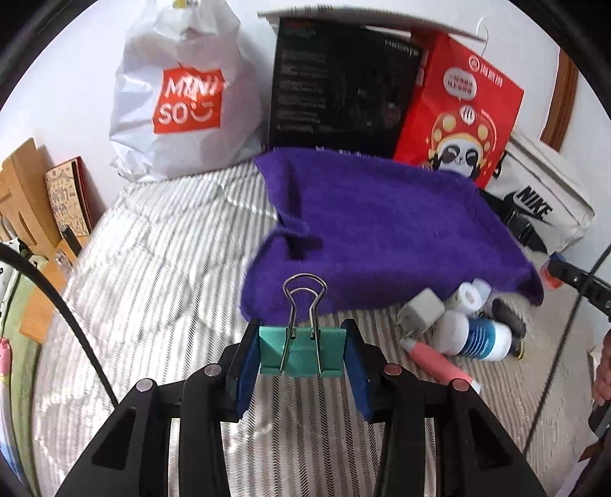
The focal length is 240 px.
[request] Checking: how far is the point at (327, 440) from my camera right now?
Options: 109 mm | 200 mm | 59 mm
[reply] 109 mm
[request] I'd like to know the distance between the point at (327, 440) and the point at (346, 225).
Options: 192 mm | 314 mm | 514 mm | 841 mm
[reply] 192 mm
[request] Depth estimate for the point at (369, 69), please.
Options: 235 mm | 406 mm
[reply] 235 mm
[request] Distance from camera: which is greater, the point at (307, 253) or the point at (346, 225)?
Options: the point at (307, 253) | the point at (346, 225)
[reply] the point at (346, 225)
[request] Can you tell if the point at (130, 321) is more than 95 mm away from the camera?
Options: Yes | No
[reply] Yes
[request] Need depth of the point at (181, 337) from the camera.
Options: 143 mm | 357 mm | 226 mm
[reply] 143 mm
